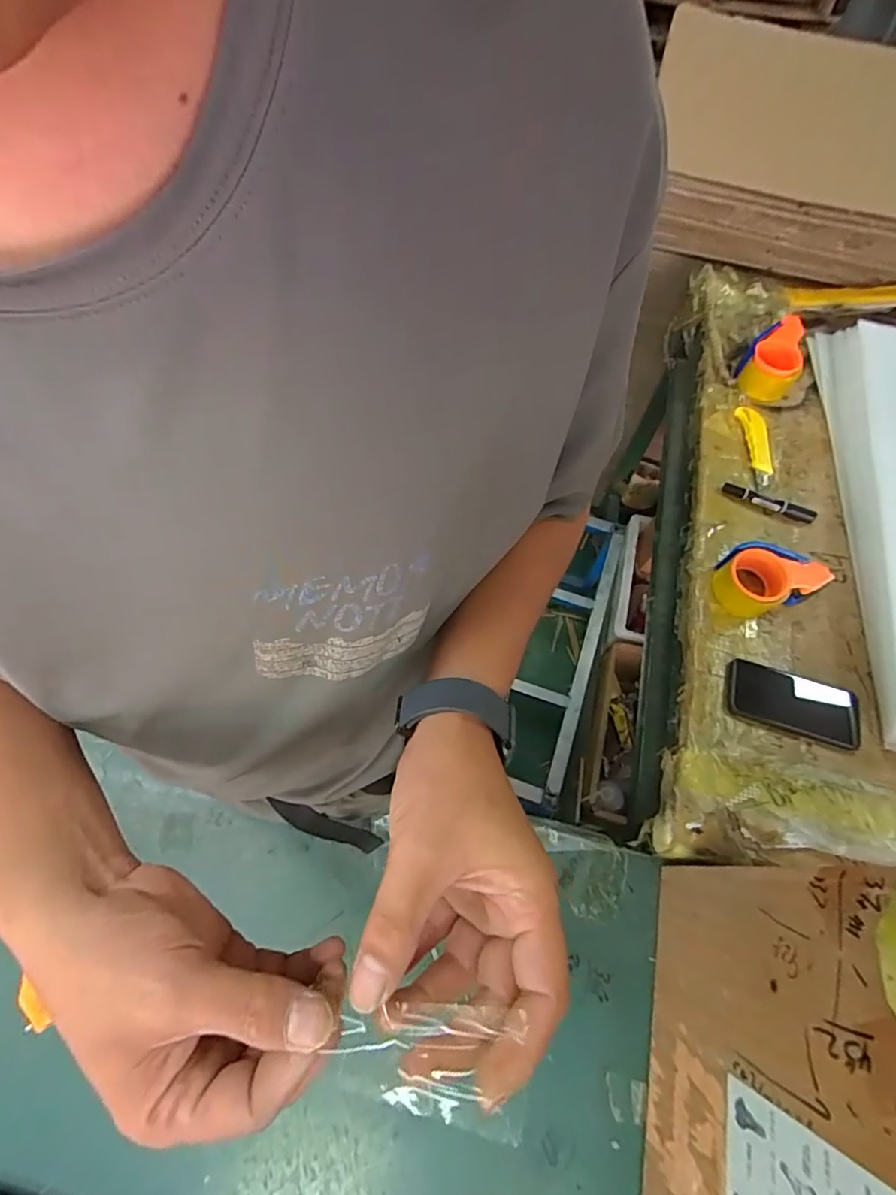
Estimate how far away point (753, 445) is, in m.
0.879
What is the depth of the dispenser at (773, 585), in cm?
75.3
